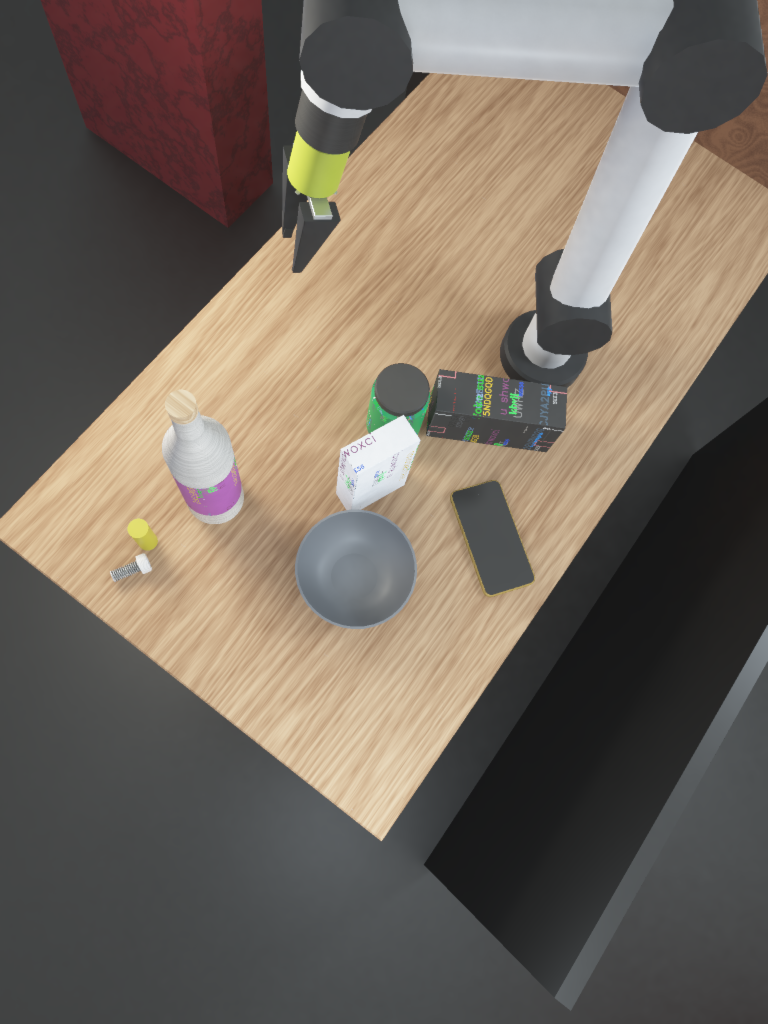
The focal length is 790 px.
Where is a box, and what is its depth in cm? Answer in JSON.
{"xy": [376, 464], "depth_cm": 91.6}
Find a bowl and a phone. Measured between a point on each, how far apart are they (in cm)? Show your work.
Bowl: at (356, 569), depth ≈ 104.4 cm
Phone: at (492, 538), depth ≈ 106.9 cm
Difference across the image ≈ 18.8 cm
Depth difference = 106.9 - 104.4 = 2.5 cm
Total distance = √(difference across the image² + depth difference²) = √(18.8² + 2.5²) = 19.0 cm
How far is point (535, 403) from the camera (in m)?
1.043
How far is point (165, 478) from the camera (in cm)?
106.0
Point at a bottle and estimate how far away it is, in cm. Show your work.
Location: (201, 461)
Edges: (170, 471), (230, 441)
Size in pixels = √((230 - 170)² + (471 - 441)²) = 67 px
Real size ≈ 7.3 cm
Distance = focal length × real size / size in pixels = 790 × 7.3 / 67 = 86.1 cm
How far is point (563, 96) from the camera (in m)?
1.310
